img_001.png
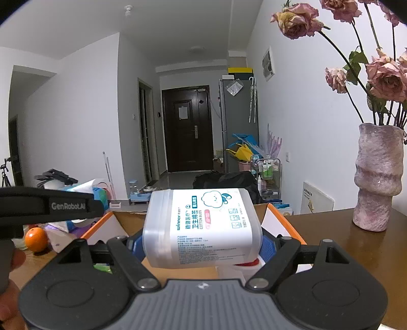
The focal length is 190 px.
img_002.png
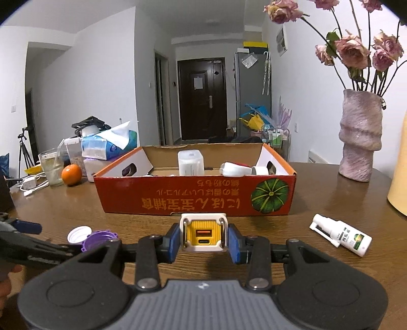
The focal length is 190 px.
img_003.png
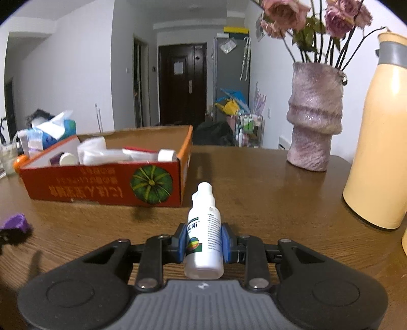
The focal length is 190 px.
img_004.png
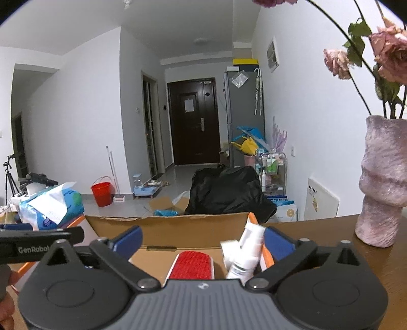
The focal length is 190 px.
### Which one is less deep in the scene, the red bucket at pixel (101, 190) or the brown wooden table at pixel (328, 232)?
The brown wooden table

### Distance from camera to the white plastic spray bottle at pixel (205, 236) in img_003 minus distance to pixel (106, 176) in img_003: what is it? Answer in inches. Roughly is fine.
-4 in

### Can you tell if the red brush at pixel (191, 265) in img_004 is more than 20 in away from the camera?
No

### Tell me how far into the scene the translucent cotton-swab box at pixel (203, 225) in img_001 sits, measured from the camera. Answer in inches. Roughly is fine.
5 in

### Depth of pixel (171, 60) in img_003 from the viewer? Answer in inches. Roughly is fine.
148 in

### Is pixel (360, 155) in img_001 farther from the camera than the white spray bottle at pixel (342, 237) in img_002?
Yes

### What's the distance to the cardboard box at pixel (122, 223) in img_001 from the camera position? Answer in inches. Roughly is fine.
14 in

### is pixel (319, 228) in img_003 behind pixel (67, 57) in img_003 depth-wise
No

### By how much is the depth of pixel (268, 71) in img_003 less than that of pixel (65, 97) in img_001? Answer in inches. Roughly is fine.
27 in

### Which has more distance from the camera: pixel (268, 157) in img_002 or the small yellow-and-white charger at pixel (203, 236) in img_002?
Pixel (268, 157) in img_002

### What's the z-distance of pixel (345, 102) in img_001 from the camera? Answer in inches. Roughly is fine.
26 in

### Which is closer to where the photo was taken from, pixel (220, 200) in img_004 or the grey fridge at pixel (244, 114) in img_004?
Pixel (220, 200) in img_004

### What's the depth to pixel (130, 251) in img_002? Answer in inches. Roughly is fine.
4 in

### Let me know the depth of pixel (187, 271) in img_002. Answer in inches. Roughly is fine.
8 in

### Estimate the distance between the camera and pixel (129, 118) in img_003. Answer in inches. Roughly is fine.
116 in

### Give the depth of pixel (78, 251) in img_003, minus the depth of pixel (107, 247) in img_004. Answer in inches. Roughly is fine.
4 in

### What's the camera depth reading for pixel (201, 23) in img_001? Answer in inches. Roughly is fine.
82 in

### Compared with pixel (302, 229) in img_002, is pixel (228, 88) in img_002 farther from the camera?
Yes

